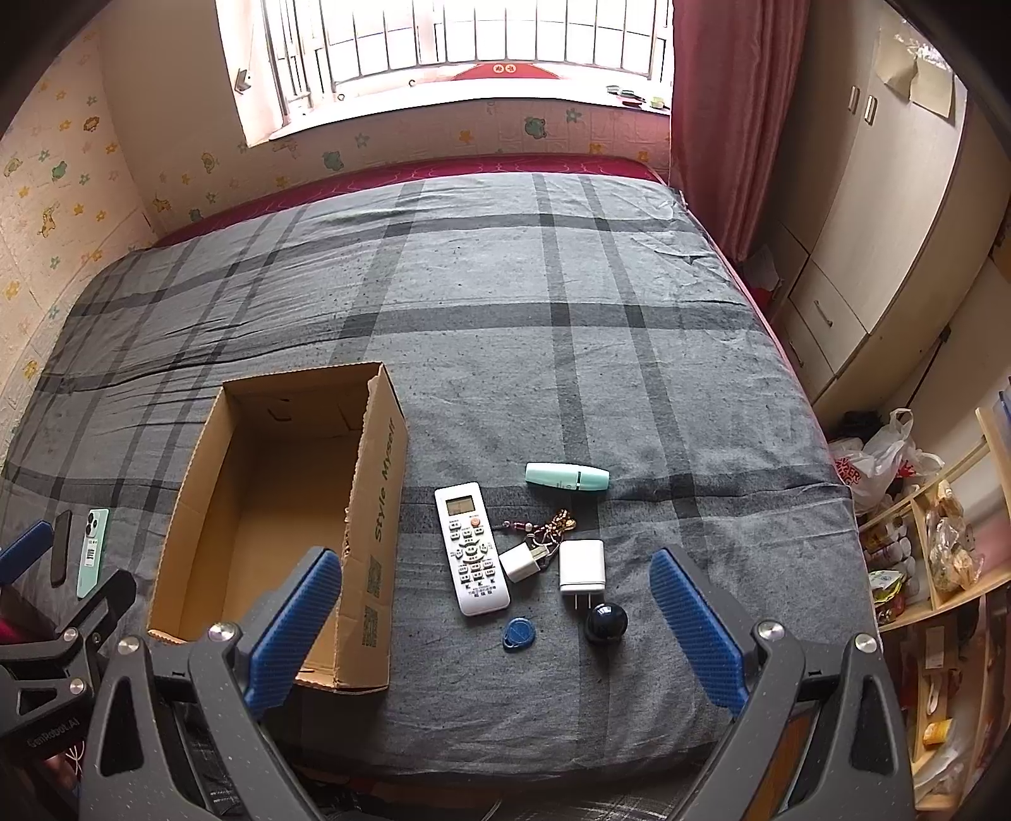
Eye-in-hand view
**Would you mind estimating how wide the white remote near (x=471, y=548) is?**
1.9 in.

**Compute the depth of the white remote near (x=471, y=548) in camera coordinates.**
14.3 in.

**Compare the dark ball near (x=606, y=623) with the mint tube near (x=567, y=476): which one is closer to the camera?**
The dark ball.

